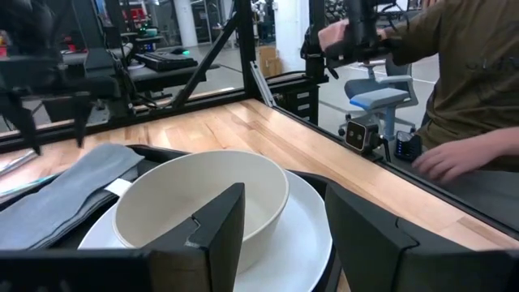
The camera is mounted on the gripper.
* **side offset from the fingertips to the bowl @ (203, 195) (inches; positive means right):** -3.4
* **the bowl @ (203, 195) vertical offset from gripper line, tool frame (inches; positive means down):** 4.5
